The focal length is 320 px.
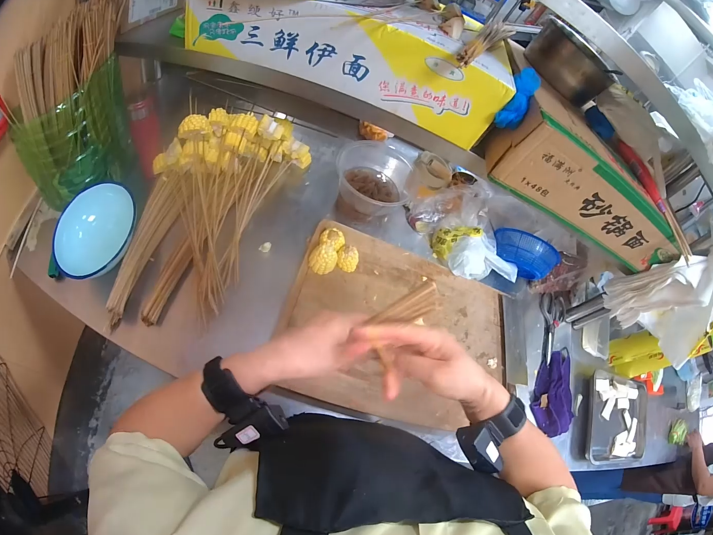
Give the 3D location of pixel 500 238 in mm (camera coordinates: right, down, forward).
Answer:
(352, -75, 720)

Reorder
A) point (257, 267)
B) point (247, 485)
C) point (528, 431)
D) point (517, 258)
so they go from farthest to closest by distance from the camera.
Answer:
point (517, 258) > point (257, 267) > point (528, 431) > point (247, 485)

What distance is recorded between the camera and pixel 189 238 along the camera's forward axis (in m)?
0.511

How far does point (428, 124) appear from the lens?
16.58 inches

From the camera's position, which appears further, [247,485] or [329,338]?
[329,338]

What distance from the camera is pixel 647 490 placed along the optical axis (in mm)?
837

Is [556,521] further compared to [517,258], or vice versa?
[517,258]

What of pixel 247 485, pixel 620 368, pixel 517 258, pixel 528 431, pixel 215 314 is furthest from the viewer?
pixel 620 368

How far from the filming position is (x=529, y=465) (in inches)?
10.38

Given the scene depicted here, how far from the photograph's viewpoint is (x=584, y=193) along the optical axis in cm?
37.5

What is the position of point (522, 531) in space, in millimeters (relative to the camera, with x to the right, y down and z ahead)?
(126, 216, 164)

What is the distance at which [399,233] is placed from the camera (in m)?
0.711

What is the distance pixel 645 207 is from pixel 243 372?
1.960ft

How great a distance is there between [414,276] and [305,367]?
387 millimetres

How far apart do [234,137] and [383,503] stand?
61.0 cm

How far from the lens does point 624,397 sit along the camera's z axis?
2.386ft

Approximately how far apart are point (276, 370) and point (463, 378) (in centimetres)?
18.0

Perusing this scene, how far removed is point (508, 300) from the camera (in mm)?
702

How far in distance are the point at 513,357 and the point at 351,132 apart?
27.93 inches

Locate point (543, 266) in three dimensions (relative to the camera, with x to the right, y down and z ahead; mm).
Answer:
(436, -7, 653)

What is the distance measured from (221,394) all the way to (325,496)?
0.141 metres

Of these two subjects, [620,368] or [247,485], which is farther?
[620,368]

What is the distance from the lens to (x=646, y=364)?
2.204 feet
